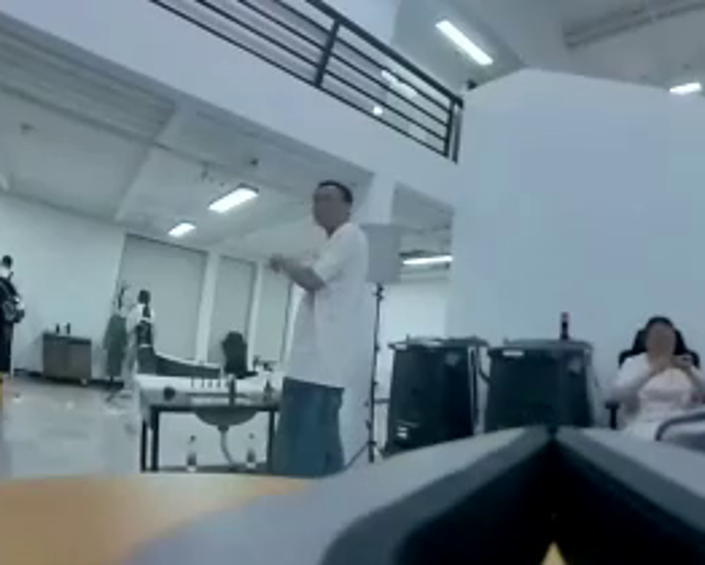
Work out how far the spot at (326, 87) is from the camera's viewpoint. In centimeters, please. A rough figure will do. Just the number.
296
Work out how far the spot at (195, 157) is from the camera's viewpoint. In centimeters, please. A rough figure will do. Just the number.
335
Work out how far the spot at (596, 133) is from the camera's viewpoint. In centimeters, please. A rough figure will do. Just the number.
233
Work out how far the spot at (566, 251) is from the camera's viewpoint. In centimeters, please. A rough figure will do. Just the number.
239
